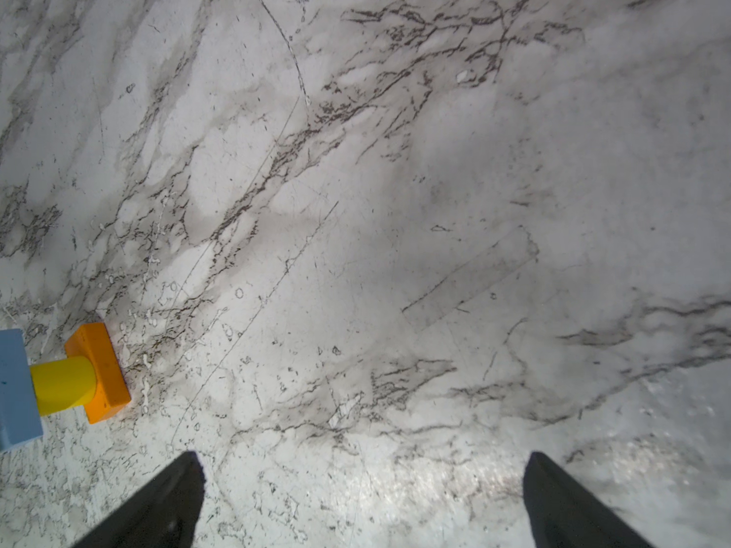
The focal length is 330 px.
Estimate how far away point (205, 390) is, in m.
0.197
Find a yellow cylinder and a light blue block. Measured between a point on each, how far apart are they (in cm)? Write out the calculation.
Yellow cylinder: at (64, 380), depth ≈ 20.3 cm
Light blue block: at (11, 424), depth ≈ 17.7 cm
Gap in the image plane ≈ 1.5 cm
Depth gap = 20.3 - 17.7 = 2.6 cm
Distance = √(gap in the image plane² + depth gap²) = √(1.5² + 2.6²) = 3.0 cm
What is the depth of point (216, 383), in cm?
19.3
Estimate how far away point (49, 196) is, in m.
0.261
